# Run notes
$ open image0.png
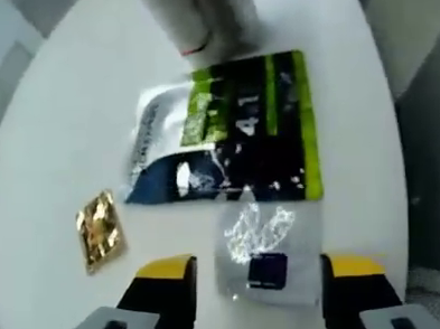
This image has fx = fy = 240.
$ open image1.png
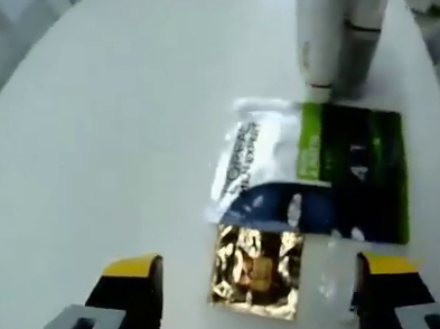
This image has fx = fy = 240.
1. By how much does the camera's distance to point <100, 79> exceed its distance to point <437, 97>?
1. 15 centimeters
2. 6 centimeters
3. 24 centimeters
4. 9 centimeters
1. 15 centimeters
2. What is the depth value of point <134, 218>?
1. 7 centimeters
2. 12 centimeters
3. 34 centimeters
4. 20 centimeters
4. 20 centimeters
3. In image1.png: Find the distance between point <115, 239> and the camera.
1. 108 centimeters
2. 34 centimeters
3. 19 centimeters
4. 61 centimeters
3. 19 centimeters
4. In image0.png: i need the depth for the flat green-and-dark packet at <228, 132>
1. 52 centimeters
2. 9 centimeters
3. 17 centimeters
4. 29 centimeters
3. 17 centimeters
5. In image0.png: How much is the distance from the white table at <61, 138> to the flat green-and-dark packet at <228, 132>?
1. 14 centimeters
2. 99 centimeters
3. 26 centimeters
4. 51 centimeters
3. 26 centimeters
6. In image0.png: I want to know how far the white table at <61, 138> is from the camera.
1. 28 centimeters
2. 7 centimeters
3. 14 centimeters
1. 28 centimeters
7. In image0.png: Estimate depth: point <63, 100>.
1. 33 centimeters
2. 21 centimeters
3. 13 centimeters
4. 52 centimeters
1. 33 centimeters
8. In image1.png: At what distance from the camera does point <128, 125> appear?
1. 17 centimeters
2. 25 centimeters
2. 25 centimeters
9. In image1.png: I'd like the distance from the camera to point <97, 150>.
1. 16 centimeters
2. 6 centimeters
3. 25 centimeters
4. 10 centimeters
3. 25 centimeters
